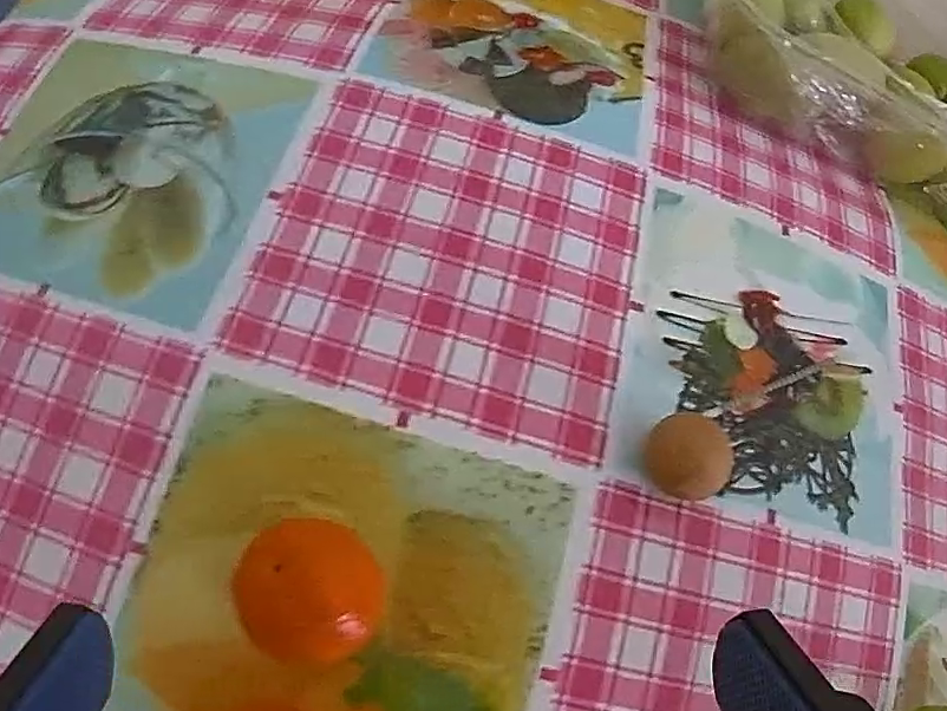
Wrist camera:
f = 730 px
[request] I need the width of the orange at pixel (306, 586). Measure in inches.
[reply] I'd put it at 1.4 inches.
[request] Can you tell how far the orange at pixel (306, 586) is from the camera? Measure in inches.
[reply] The camera is 6.3 inches from the orange at pixel (306, 586).
